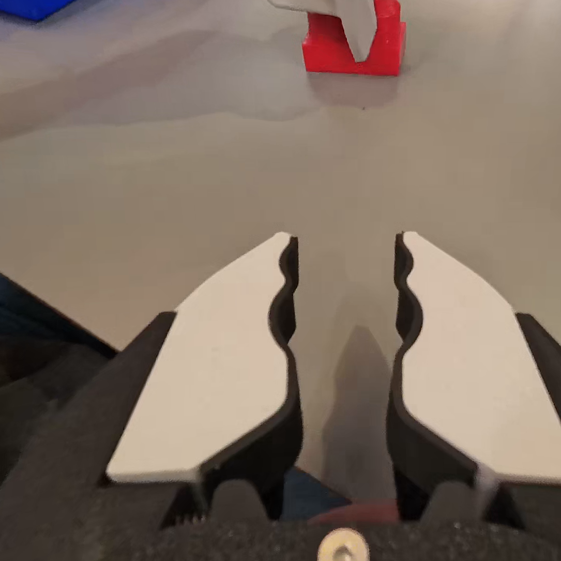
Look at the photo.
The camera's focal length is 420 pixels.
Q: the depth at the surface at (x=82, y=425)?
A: 7.5 centimetres.
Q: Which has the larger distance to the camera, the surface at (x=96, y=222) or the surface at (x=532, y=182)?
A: The surface at (x=96, y=222).
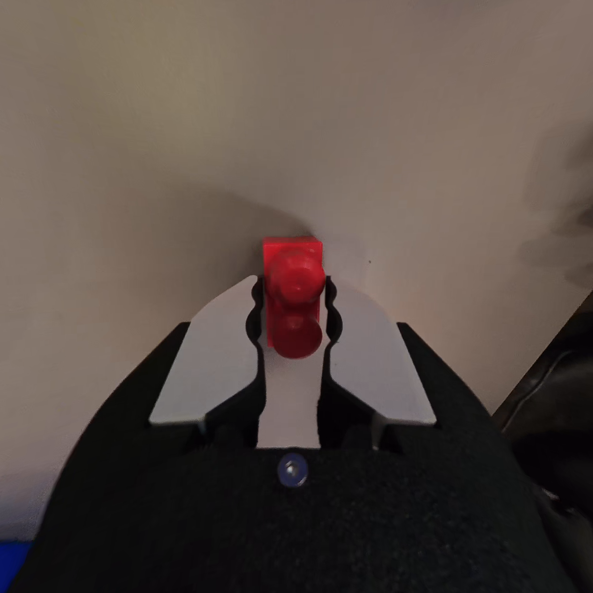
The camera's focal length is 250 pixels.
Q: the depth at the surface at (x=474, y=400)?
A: 6.6 centimetres.
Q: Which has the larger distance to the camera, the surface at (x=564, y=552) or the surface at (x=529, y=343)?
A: The surface at (x=564, y=552).
